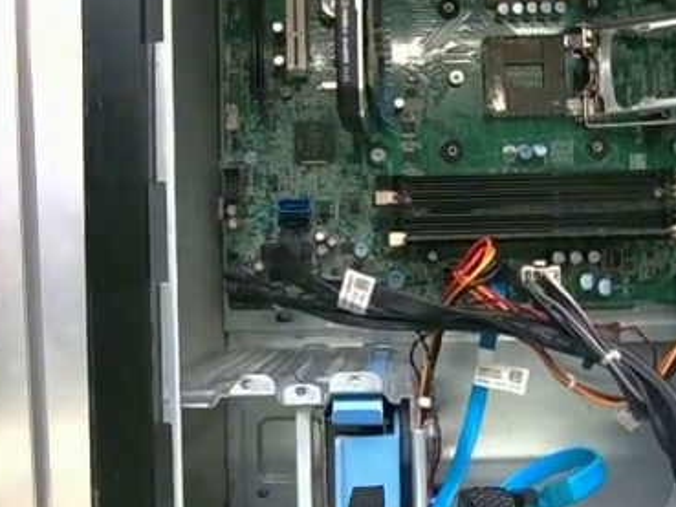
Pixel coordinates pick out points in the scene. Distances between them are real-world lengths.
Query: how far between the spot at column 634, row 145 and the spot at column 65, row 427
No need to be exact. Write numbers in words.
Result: Three hundred forty-four millimetres
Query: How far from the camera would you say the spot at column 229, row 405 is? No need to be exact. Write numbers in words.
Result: Three hundred ninety-eight millimetres
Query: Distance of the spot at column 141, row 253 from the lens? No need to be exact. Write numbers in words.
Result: Two hundred twenty-seven millimetres
